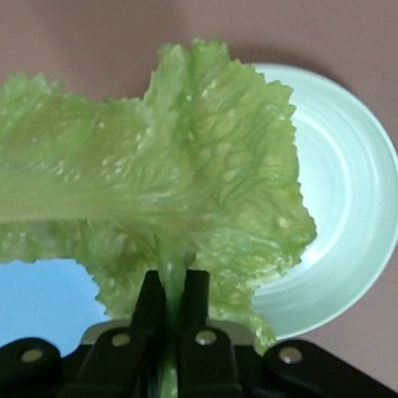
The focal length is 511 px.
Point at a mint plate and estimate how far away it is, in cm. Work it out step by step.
Location: (350, 189)
Edges: (330, 321), (331, 83)
Size in pixels = sqrt((331 - 330)**2 + (321 - 83)**2) = 238 px
True size ~ 16.9 cm
Distance from the camera = focal length * true size / size in pixels = 511 * 16.9 / 238 = 36.3 cm
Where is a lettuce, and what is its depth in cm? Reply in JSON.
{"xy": [111, 176], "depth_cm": 13.8}
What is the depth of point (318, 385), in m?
0.102
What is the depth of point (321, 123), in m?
0.339
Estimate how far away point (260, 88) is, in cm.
15.6
